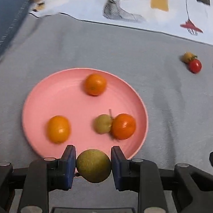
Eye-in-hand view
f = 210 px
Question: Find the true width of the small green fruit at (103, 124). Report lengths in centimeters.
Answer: 2.9

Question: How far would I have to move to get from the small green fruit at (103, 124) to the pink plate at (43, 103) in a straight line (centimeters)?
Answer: 10.5

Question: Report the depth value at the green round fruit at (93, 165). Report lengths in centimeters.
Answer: 12.6

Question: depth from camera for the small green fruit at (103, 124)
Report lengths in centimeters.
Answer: 31.8

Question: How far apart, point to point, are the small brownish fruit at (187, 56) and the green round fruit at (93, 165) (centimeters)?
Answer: 41.9

